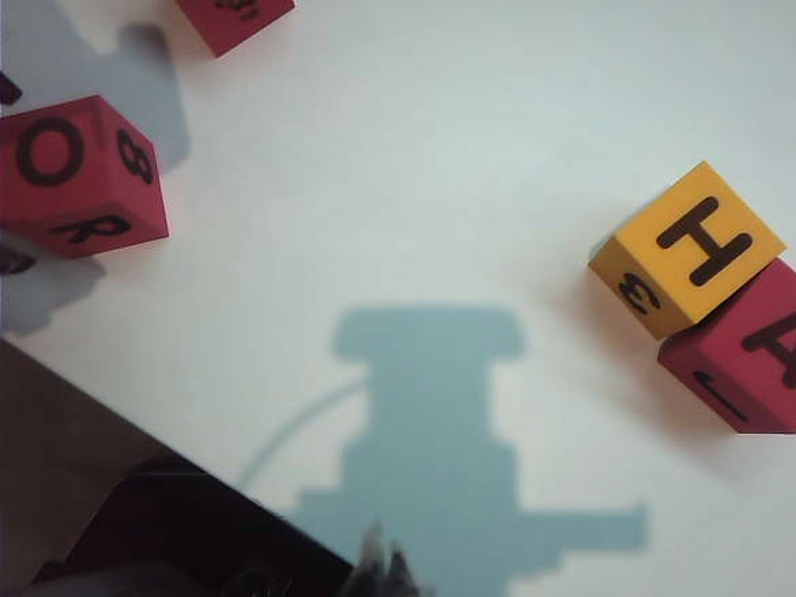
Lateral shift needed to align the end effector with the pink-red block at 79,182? 14.8 centimetres left or so.
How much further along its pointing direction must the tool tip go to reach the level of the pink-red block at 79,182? 18.9 centimetres in the pointing direction.
